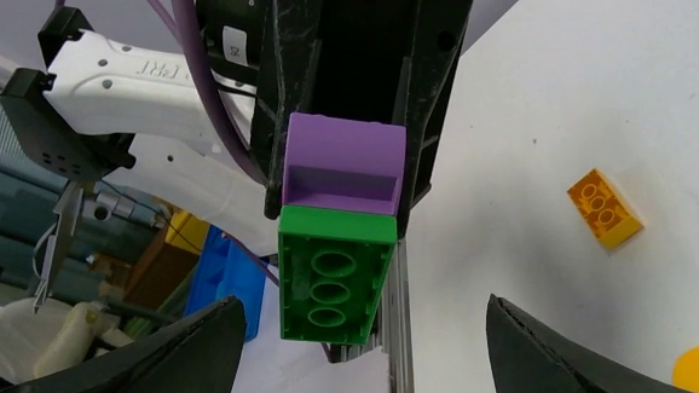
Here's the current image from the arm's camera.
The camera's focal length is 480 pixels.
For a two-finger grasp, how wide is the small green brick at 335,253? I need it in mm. 30 millimeters
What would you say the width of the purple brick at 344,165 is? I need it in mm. 31 millimeters
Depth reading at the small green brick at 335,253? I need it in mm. 137 millimeters
